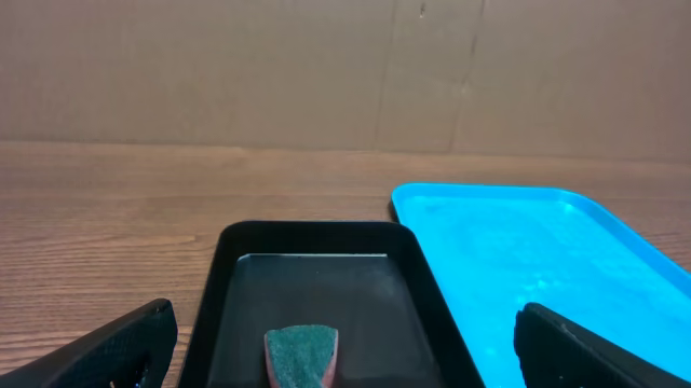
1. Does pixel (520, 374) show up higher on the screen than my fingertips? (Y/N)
N
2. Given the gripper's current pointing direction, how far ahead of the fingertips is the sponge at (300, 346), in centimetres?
10.1 centimetres
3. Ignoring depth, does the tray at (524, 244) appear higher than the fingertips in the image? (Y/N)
Y
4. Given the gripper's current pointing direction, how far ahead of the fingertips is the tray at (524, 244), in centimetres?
28.0 centimetres
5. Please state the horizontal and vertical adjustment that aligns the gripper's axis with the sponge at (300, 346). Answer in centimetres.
left by 3.1 centimetres, down by 13.0 centimetres
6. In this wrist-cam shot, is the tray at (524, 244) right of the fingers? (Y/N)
Y
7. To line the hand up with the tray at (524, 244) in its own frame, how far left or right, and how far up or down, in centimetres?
right by 21.3 centimetres, down by 16.6 centimetres
